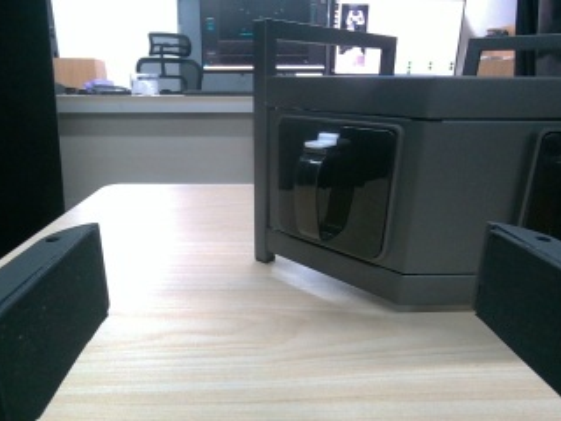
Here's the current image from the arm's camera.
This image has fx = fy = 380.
> closer to camera: the tray seen at column 442, row 200 or the spot at column 6, row 176?
When the tray seen at column 442, row 200 and the spot at column 6, row 176 are compared by distance to the camera, the closer is the tray seen at column 442, row 200.
> closer to camera: the spot at column 109, row 172 or the spot at column 458, row 353?
When the spot at column 109, row 172 and the spot at column 458, row 353 are compared by distance to the camera, the closer is the spot at column 458, row 353.
> closer to camera: the spot at column 239, row 109 or the spot at column 456, row 181?
When the spot at column 239, row 109 and the spot at column 456, row 181 are compared by distance to the camera, the closer is the spot at column 456, row 181.
> closer to camera: the spot at column 518, row 158 or the spot at column 162, row 102?
When the spot at column 518, row 158 and the spot at column 162, row 102 are compared by distance to the camera, the closer is the spot at column 518, row 158.
> Distance of the spot at column 162, row 102 relative to the tray seen at column 442, row 200 (cm)?
Going straight from the tray seen at column 442, row 200 to the spot at column 162, row 102 covers 148.5 cm.
> How far apart are the spot at column 458, row 353 and the spot at column 518, row 158 in real space, point to point (cm)?
The Euclidean distance from the spot at column 458, row 353 to the spot at column 518, row 158 measures 11.9 cm.
> The spot at column 6, row 176 is how far from the spot at column 239, row 109 (cm)?
distance from the spot at column 239, row 109 to the spot at column 6, row 176 is roughly 89.9 cm
> Let me check the distance from the spot at column 109, row 172 to the spot at column 456, row 181. I need it in cm.
The vector from the spot at column 109, row 172 to the spot at column 456, row 181 has a length of 162.4 cm.
